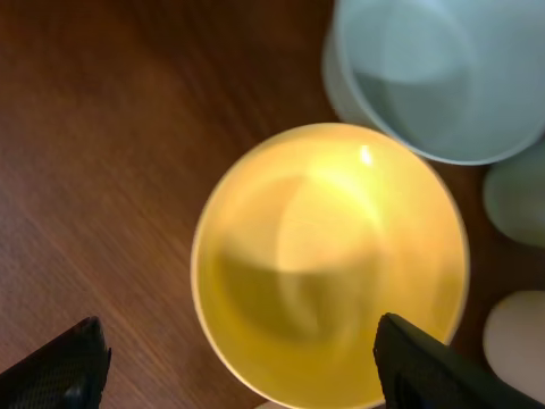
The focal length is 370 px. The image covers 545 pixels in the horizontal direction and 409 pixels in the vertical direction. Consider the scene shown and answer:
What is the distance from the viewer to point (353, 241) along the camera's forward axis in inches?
8.09

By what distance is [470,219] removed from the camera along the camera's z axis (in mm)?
226

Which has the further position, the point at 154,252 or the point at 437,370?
the point at 154,252

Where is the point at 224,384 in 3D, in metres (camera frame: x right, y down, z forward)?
(-0.025, 0.092, 0.187)

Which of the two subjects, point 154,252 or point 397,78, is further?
point 397,78

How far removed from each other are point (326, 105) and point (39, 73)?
0.493 ft

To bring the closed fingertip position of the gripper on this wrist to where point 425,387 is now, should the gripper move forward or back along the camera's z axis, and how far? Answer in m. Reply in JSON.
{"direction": "back", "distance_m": 0.020}

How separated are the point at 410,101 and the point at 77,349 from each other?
0.683 feet

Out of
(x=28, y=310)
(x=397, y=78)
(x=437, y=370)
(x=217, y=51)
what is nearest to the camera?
(x=437, y=370)

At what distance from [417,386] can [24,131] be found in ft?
0.635

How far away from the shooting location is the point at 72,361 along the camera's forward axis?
7.4 centimetres

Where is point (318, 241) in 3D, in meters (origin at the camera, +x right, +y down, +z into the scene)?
(0.024, 0.020, 0.202)

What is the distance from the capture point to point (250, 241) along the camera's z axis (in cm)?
19.3

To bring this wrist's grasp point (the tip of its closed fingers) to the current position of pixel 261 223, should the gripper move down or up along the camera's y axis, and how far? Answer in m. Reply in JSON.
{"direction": "up", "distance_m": 0.024}

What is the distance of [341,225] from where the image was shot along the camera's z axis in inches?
8.07

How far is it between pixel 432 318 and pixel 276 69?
14.7 cm

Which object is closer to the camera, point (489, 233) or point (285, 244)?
point (285, 244)

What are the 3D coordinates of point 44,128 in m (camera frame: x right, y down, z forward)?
(-0.113, -0.037, 0.174)

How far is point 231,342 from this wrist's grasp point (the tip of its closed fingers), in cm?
7.1

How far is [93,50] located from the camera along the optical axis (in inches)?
7.15

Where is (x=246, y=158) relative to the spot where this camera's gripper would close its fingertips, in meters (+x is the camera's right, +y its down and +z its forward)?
(-0.002, -0.052, 0.051)

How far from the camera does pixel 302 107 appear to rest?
0.672ft

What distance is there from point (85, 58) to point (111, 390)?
16.7 centimetres

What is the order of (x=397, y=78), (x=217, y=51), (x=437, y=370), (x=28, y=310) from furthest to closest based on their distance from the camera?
(x=397, y=78) > (x=217, y=51) > (x=28, y=310) > (x=437, y=370)

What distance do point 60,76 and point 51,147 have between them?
0.036 m

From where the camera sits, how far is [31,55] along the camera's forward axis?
175 millimetres

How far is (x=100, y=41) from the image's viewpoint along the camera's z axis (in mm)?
183
